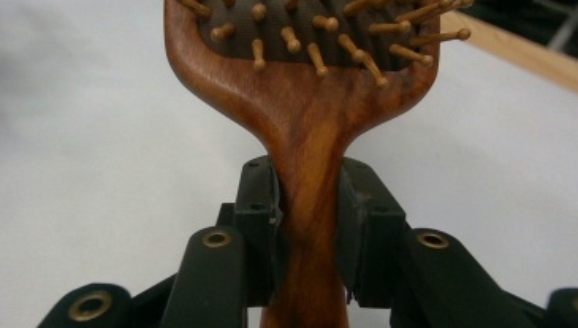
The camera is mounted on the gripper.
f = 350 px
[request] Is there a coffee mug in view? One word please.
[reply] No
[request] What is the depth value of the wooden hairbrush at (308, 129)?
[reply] Around 0.081 m.
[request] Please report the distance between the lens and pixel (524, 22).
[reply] Around 1.592 m.
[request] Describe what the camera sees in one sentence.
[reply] A black gripper is holding a wooden paddle hairbrush by its handle above a pale surface.
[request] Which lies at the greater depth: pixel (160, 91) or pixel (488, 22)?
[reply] Pixel (488, 22).
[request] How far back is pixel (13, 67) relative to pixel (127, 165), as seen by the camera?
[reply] Around 0.062 m.
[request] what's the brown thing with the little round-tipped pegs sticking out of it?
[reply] It's a wooden hairbrush.
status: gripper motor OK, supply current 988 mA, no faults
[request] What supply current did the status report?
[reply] The status reported a supply current of 988 mA.
